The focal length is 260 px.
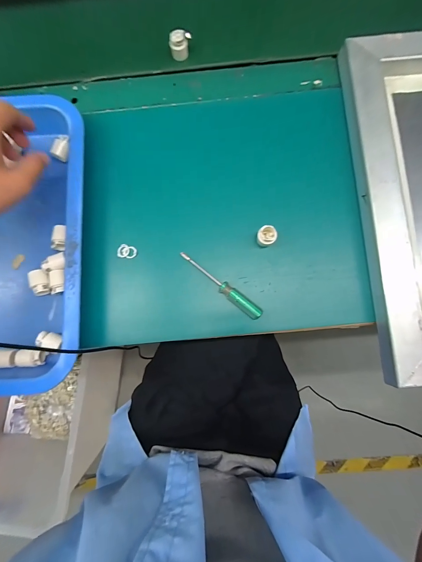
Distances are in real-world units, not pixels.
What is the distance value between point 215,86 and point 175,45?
0.072m

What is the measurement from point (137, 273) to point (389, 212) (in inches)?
12.81

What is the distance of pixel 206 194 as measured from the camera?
0.391 metres

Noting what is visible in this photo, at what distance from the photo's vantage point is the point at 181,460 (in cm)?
30.4

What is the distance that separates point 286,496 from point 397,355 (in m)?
0.205

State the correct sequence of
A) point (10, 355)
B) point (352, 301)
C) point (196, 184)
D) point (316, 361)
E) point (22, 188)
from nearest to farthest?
point (22, 188)
point (10, 355)
point (352, 301)
point (196, 184)
point (316, 361)

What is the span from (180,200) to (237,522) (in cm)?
42.0

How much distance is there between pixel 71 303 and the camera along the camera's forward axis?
28.1cm

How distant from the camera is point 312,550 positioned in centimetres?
20.8

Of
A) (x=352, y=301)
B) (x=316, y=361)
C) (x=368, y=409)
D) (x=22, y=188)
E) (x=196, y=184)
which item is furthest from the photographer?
(x=316, y=361)

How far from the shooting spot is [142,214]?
379 mm

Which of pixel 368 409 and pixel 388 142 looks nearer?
pixel 388 142

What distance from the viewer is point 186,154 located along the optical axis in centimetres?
37.5

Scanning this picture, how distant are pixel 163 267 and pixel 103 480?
1.113 feet

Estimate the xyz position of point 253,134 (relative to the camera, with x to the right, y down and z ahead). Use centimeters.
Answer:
(5.7, -19.8, 35.4)

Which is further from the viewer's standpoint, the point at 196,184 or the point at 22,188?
the point at 196,184

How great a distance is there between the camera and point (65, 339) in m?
0.273

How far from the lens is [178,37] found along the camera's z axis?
340mm

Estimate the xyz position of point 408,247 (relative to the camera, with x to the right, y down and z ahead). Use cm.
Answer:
(21.8, -3.7, 29.0)

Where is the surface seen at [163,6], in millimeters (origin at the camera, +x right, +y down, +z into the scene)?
(-86, -497, 474)

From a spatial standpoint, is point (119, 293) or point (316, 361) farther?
point (316, 361)

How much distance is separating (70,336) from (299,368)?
95.6cm

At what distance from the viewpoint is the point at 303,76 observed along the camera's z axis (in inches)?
13.80
